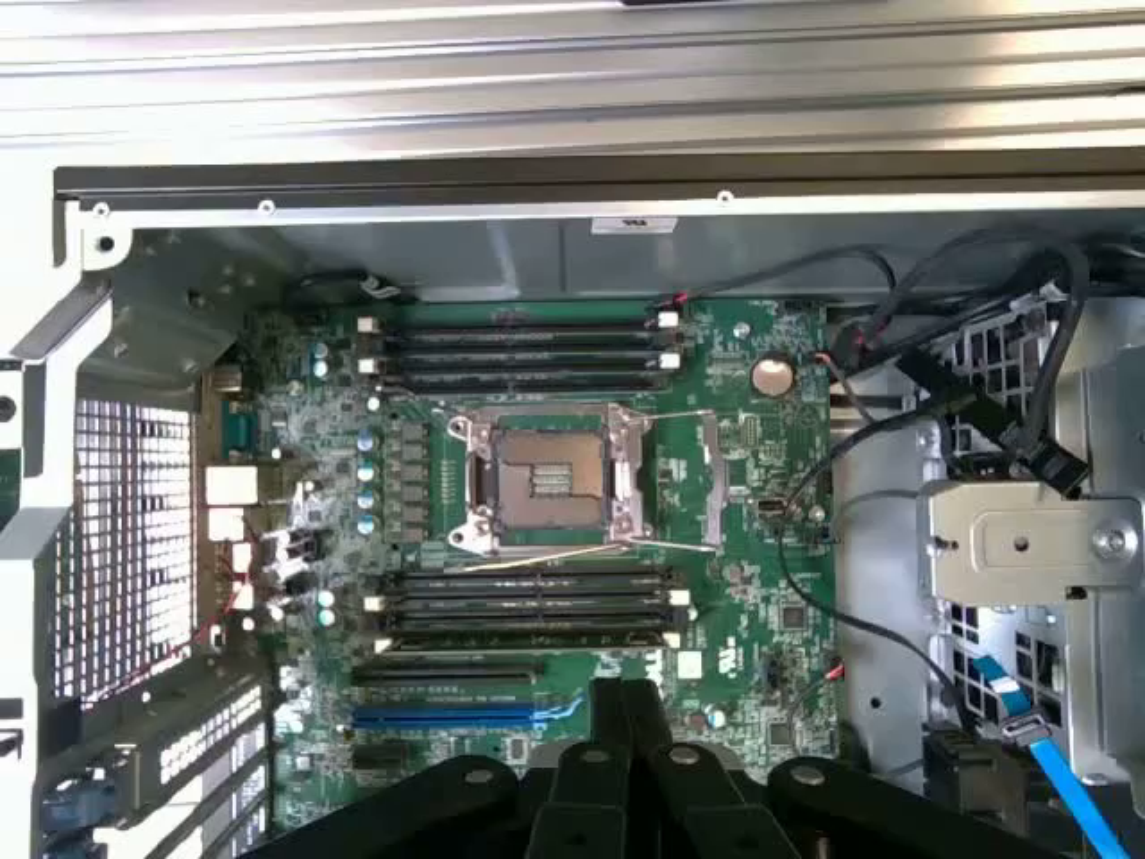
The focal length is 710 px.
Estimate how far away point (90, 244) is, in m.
0.211
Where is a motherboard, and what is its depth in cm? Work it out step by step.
Pixel: (519, 501)
Opposite edges: (249, 573), (774, 520)
Size in the image = √((774 − 249)² + (573 − 520)²) = 528 px
True size ≈ 26.3 cm
Depth = focal length × true size / size in the image = 710 × 26.3 / 528 = 35.4 cm
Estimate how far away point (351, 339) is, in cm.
35.9
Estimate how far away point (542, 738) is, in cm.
35.1
